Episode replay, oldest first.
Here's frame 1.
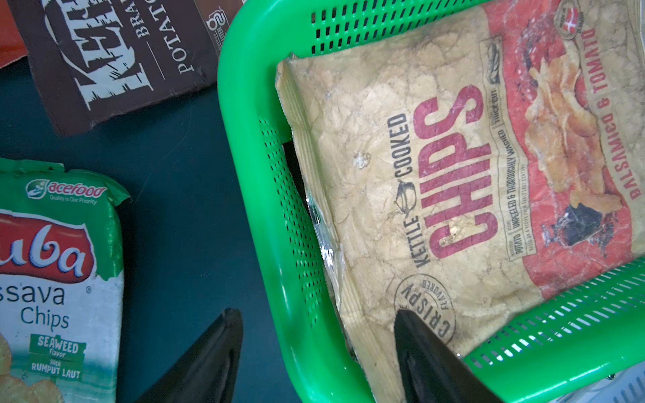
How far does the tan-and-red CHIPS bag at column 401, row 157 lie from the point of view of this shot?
Around 14.9 centimetres.

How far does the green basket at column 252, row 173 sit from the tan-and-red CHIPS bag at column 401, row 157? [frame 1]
Estimated: 9.6 centimetres.

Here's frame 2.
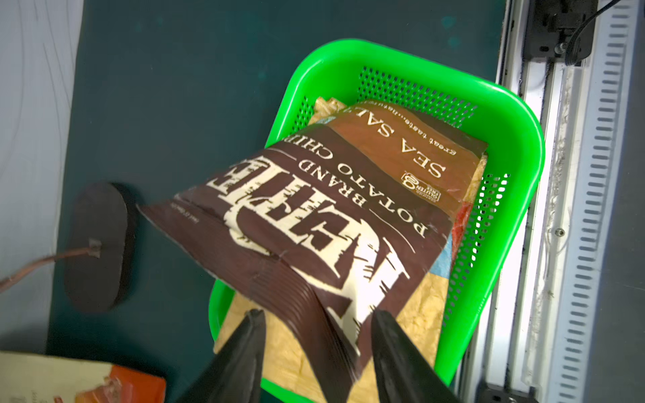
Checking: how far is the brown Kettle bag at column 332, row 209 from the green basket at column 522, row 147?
Roughly 20.3 centimetres in a straight line.

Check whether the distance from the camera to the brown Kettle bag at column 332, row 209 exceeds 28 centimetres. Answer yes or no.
No

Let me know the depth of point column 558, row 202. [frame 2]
Depth: 29.1 centimetres.

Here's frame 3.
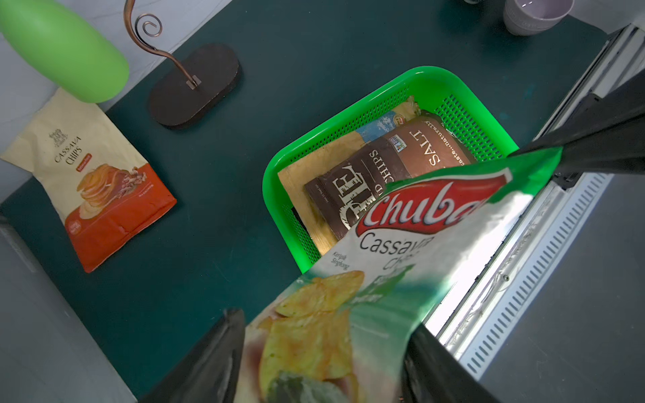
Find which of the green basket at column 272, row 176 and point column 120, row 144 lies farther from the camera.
Point column 120, row 144 is further away.

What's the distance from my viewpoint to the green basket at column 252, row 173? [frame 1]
About 12.6 centimetres.

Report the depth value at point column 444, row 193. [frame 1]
Looks like 15.8 centimetres.

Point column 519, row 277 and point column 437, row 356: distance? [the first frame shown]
~15.2 centimetres

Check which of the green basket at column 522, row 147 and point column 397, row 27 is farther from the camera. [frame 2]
I think point column 397, row 27.

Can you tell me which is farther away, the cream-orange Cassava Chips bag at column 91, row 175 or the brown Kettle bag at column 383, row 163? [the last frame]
The cream-orange Cassava Chips bag is the farther one.

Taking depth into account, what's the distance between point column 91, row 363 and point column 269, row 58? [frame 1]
It's about 26.4 centimetres.

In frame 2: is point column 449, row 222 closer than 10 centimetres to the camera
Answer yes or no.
No

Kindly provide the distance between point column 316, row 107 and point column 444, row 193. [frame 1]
I get 10.4 centimetres.

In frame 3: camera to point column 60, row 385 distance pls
Its depth is about 35.7 centimetres.

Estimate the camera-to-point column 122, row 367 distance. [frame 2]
About 37.4 centimetres.

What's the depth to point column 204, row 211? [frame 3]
I'd say 44.1 centimetres.

